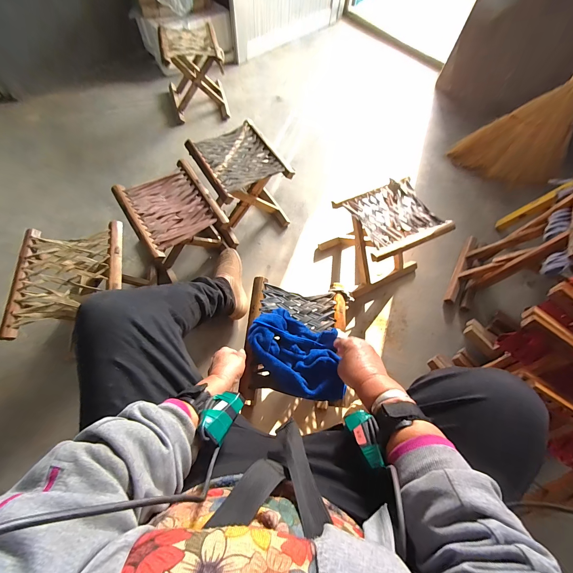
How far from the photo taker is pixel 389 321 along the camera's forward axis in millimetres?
896

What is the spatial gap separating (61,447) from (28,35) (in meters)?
1.719

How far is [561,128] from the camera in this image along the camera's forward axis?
1.061 m

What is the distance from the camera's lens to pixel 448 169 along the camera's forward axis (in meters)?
1.205

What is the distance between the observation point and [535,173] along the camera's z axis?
113.7 cm

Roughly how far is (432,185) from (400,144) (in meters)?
0.339

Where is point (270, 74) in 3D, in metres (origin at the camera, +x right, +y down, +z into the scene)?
(-0.088, -1.138, 1.473)

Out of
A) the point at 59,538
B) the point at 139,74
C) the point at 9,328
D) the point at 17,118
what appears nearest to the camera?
the point at 59,538

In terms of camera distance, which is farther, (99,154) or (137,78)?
(137,78)

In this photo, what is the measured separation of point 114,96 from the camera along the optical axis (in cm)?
118.2

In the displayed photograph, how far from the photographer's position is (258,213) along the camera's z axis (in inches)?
41.90

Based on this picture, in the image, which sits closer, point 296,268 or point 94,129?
point 296,268

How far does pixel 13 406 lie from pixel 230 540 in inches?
34.31

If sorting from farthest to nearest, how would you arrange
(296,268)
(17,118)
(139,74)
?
(139,74), (17,118), (296,268)

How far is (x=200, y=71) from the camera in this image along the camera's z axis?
1.167 metres

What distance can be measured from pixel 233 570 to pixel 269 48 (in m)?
2.019

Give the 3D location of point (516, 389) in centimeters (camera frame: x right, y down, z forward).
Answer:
(31.6, 14.2, 37.7)

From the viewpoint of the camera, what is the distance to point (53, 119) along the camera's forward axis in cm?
113.7

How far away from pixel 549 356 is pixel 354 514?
50.5 centimetres

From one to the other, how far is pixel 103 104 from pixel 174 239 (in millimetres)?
916

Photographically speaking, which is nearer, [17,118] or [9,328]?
[9,328]

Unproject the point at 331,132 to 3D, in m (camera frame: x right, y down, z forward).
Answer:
(0.216, -0.745, 1.329)

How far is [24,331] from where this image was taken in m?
0.804
